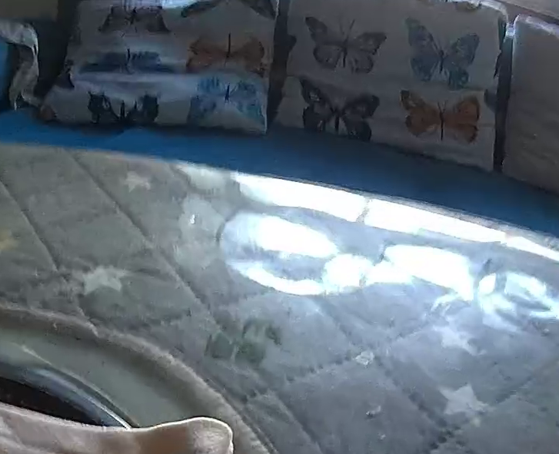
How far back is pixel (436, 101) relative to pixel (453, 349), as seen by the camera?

Around 1.2 m deeper.

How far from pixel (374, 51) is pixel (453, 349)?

It's about 1.4 m.

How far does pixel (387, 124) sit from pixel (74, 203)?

My estimate is 1.3 m.

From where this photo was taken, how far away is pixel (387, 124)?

About 1.5 m.

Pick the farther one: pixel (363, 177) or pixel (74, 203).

Pixel (363, 177) sits farther back.

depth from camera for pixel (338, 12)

Depth: 1.5 m.

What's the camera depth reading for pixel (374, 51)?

Somewhere near 1.5 m.

